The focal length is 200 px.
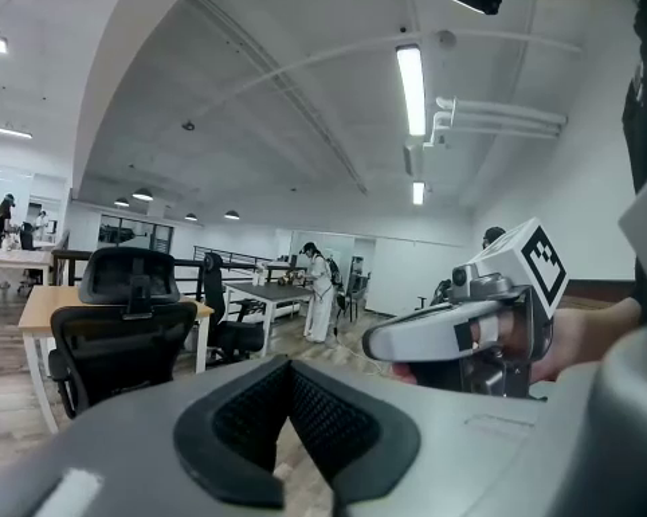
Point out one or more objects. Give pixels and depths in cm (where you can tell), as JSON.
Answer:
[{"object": "dark table", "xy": [261, 292], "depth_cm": 246.0}, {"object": "white table", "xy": [6, 258]}]

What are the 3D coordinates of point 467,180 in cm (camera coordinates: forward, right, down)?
(392.4, 317.3, -165.8)

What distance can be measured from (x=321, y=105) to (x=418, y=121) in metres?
1.433

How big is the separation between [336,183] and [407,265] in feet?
9.996

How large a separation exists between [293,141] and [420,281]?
15.288ft

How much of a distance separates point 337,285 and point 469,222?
4294mm

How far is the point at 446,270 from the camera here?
16.792ft

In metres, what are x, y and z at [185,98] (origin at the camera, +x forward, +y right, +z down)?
(2.328, -2.136, -2.685)

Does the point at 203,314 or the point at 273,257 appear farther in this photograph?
the point at 273,257

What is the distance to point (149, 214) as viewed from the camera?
16.395ft

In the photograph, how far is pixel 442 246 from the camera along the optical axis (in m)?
5.229

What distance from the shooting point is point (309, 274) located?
121.38 inches

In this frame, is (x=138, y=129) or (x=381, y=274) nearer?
(x=138, y=129)

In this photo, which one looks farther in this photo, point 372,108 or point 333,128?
point 333,128

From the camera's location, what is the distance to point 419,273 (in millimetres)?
5384

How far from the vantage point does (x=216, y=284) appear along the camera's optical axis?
69.31 inches

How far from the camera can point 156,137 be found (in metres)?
3.220

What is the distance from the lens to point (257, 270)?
2836 mm
